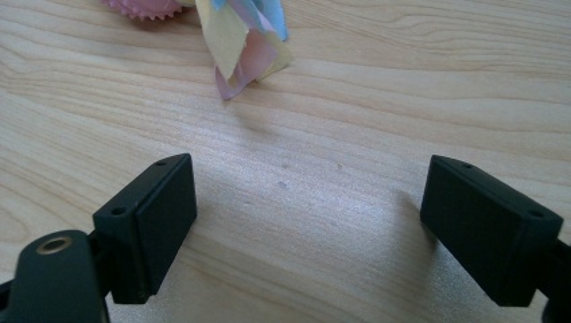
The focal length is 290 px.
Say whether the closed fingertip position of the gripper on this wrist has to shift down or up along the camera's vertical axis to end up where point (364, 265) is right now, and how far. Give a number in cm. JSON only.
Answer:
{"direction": "down", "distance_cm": 2.7}

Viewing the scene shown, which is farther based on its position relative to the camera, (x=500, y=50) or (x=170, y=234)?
(x=500, y=50)

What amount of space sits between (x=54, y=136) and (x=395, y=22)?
16.1 cm

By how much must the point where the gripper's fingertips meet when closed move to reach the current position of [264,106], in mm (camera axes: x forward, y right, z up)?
(9, -17, 29)

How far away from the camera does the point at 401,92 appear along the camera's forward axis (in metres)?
0.12

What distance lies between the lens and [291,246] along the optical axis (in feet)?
0.31

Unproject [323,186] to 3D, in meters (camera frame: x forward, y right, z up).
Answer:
(0.105, 0.014, -0.009)

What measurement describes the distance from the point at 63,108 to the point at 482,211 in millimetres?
152

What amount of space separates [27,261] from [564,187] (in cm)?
15.7

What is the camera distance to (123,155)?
111 millimetres

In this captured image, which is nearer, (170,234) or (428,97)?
(170,234)

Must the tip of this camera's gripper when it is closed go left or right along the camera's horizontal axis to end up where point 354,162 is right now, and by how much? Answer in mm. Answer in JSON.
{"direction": "right", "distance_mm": 17}

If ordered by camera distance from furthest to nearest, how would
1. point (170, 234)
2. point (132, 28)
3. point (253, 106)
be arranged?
point (132, 28)
point (253, 106)
point (170, 234)

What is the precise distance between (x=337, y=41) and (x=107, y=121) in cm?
10.8

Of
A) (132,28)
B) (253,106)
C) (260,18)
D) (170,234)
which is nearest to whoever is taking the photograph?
(170,234)

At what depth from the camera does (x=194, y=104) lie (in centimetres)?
12.2

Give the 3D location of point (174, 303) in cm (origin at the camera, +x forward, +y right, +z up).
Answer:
(8.8, -3.3, -4.3)

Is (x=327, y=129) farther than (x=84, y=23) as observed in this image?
No

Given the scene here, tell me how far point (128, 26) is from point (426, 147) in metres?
0.15

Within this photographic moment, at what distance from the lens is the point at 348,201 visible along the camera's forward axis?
102mm

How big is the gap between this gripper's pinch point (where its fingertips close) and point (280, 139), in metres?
0.02

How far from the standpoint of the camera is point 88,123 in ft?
0.39

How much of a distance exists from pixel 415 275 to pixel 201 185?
77mm

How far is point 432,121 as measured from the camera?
11.8 cm

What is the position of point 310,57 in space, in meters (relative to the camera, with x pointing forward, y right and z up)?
(0.134, 0.012, 0.048)

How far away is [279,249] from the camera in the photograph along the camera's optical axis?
95 millimetres

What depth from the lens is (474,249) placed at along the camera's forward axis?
70mm
